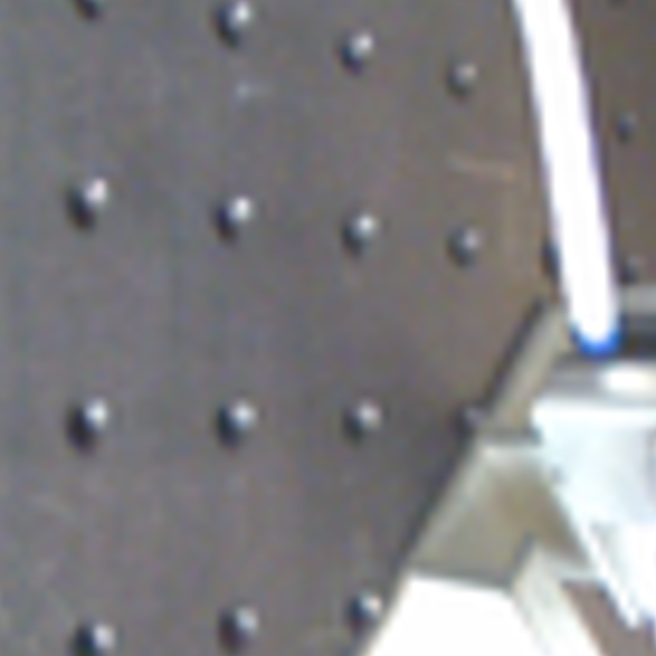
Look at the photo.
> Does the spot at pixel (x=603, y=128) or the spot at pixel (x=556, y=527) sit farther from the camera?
spot at pixel (x=603, y=128)
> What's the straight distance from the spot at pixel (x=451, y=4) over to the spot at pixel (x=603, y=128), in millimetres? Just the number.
45
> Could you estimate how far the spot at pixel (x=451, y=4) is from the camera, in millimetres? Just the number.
187
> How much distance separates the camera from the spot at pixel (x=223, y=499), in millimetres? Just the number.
155
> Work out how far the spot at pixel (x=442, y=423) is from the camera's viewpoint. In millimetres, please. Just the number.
180
